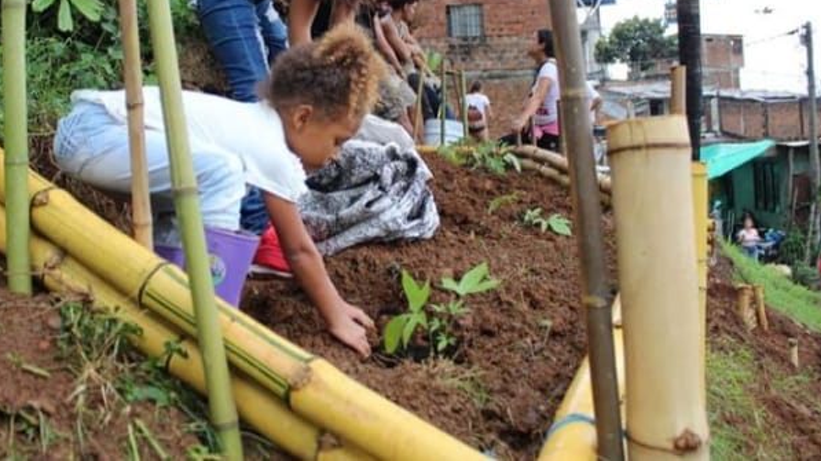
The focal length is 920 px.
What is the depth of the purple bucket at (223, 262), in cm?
210.0
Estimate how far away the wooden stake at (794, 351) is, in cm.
376.6
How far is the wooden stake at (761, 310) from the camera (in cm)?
407.4
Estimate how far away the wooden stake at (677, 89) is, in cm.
160.1
